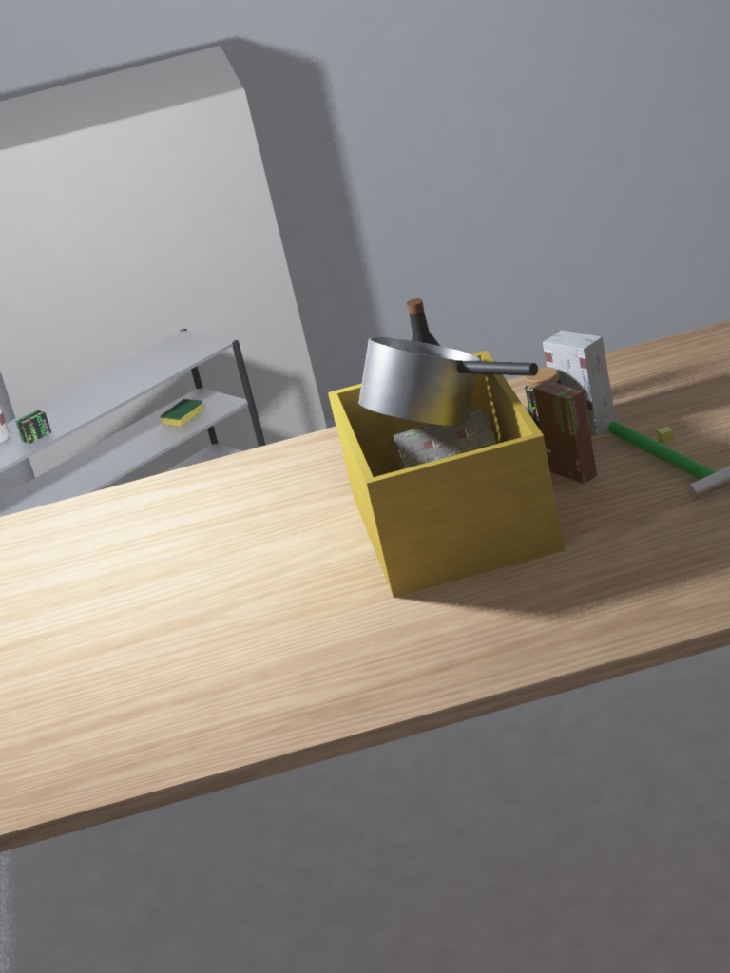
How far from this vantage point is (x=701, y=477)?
124.57 inches

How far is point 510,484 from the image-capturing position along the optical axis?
9.833 feet

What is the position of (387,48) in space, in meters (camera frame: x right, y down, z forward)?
(0.068, -1.323, 5.498)

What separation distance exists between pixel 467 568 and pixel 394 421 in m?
0.405

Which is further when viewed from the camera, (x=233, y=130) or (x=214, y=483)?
(x=233, y=130)

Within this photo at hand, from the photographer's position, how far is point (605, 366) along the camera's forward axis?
3.393 m

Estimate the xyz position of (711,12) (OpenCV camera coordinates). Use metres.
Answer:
(1.035, -1.415, 5.433)

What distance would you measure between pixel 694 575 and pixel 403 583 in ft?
1.577

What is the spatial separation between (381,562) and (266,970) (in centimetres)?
107.6

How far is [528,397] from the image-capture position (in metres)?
3.403

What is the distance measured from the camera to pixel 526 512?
119.07 inches

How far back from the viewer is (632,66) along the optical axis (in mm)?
5509

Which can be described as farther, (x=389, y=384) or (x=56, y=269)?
(x=56, y=269)

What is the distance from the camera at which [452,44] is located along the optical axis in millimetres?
5488

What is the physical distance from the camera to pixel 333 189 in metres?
5.702

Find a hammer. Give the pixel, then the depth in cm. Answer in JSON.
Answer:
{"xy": [677, 460], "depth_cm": 322.4}

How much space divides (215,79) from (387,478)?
225.9 cm

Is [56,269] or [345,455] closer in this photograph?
[345,455]

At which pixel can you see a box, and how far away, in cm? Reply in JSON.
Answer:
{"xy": [584, 373], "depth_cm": 336.8}
